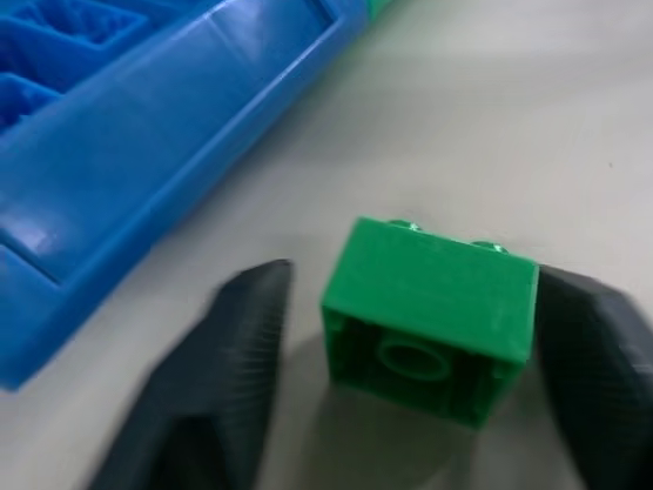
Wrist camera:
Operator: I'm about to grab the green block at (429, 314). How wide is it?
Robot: 34mm
